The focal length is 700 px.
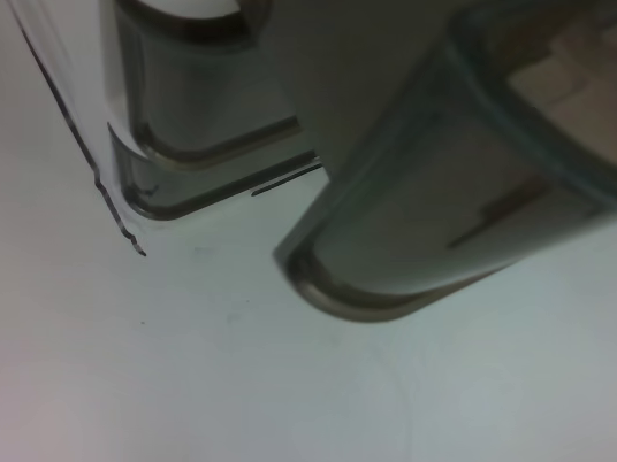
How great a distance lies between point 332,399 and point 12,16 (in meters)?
0.226

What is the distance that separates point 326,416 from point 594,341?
134 millimetres

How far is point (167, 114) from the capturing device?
195 millimetres

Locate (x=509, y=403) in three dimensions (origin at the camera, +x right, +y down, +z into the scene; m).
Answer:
(0.095, 0.082, 0.332)

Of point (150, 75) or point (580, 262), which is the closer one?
point (150, 75)

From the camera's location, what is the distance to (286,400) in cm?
32.1

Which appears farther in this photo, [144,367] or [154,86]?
[144,367]

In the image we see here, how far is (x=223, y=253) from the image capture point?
32.3 centimetres

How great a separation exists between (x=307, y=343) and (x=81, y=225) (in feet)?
0.378

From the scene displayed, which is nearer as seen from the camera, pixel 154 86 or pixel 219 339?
pixel 154 86

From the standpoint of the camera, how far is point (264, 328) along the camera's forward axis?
0.323 metres

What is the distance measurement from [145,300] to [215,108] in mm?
149

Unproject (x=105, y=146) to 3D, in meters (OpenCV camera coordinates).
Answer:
(-0.077, -0.032, 0.271)

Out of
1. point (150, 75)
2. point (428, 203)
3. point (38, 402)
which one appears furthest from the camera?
point (38, 402)

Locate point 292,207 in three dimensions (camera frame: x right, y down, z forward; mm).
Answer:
(-7, -11, 328)

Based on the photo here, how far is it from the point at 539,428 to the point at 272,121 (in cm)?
20.8

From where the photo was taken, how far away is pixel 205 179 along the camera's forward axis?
0.288m

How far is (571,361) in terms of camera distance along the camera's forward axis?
337 millimetres

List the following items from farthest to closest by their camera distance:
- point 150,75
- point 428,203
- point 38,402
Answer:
point 38,402 → point 150,75 → point 428,203

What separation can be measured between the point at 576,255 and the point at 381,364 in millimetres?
109

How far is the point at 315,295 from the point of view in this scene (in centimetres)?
12.0

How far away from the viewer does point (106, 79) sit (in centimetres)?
19.9

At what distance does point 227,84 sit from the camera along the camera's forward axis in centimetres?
17.4
